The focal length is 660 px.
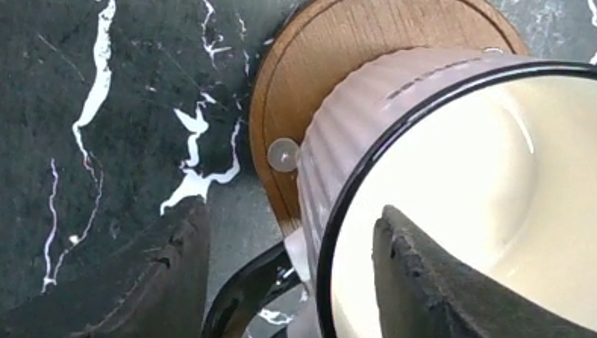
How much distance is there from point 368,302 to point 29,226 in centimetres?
15.9

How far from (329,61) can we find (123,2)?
0.078 metres

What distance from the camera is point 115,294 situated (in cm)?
9.1

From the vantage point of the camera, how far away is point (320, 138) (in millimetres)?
187

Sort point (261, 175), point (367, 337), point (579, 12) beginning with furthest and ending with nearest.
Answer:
point (579, 12) > point (261, 175) > point (367, 337)

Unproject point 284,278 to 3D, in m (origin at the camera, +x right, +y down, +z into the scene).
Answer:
(-0.004, 0.027, 0.166)

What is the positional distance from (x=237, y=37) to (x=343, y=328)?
0.135 meters

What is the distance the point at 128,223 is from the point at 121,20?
2.99 inches

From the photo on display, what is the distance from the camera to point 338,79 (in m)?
0.217

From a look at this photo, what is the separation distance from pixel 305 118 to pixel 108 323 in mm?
145

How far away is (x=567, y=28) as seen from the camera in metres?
0.244

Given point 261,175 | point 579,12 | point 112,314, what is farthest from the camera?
point 579,12

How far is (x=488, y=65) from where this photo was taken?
0.439 ft

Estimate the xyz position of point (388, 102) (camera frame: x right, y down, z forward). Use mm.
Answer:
(20, -15, 148)

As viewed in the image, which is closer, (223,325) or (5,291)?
(223,325)

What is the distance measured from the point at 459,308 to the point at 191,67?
17.3 cm

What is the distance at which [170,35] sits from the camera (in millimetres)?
235

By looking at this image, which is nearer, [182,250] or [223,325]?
[182,250]

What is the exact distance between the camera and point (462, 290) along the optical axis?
0.093 metres

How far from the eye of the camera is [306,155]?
200 mm

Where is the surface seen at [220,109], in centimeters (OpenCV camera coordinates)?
(-2.9, -2.2, 24.3)

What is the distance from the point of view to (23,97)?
0.237m
